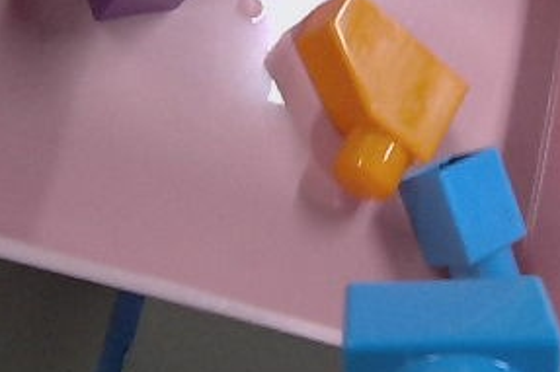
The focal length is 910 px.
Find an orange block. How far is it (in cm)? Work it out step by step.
Location: (393, 98)
Opposite edges: (293, 36), (429, 156)
Span in the image = √((429 - 293)² + (156 - 36)²) = 181 px
True span ≈ 7.0 cm
Depth = focal length · true span / span in the image = 910 · 7.0 / 181 = 35.2 cm
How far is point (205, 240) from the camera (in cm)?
33.0
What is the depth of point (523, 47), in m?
0.419
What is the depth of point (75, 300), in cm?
30.6
